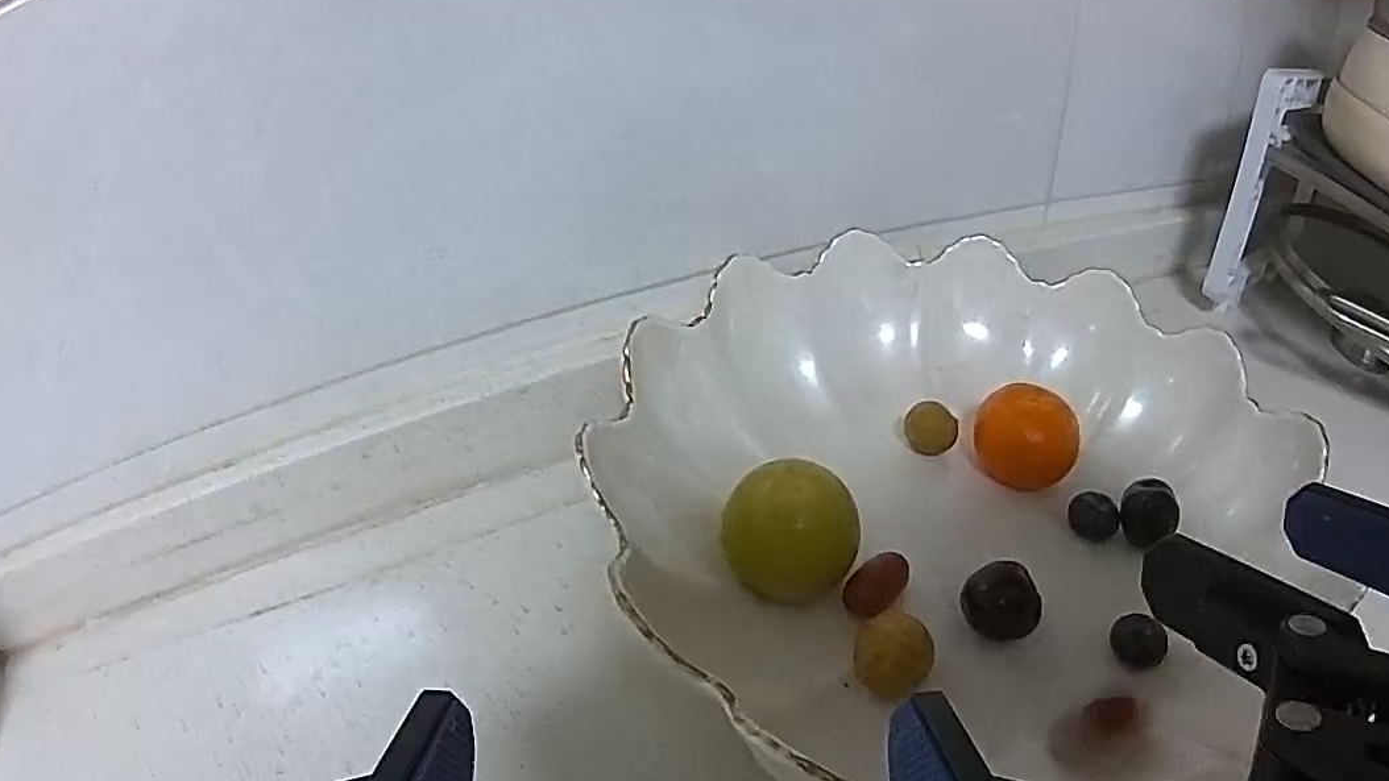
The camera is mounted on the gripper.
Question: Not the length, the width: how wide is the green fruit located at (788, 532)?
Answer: approximately 4.6 cm

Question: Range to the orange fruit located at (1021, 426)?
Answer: approximately 30.0 cm

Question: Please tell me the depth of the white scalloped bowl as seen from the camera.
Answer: approximately 33.6 cm

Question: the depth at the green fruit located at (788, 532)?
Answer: approximately 25.9 cm

